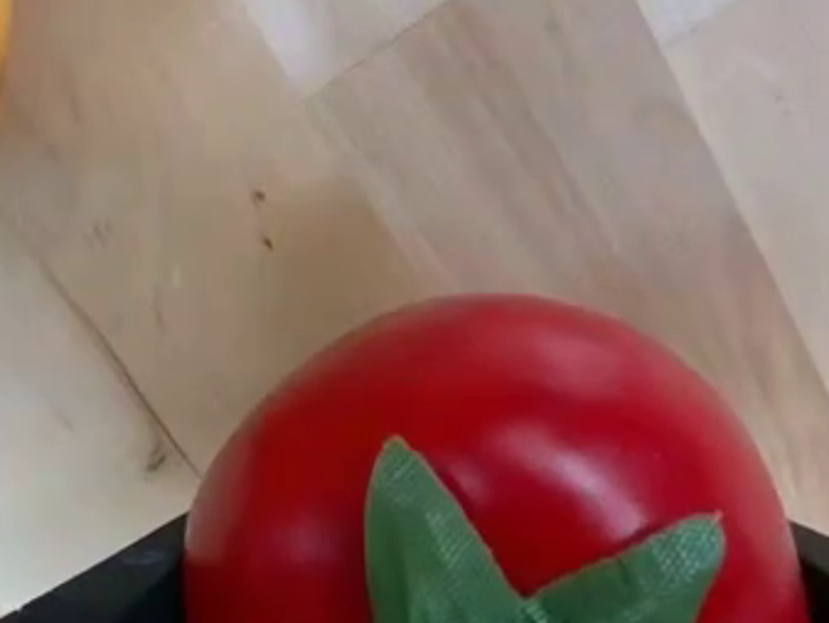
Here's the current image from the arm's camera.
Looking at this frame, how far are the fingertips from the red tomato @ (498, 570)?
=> roughly 1.6 inches
